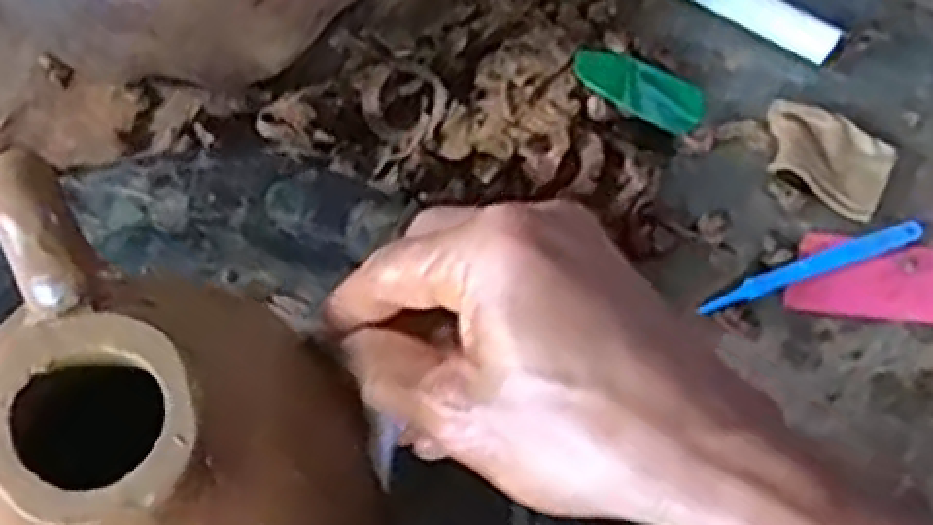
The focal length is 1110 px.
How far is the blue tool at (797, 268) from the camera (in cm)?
61.6
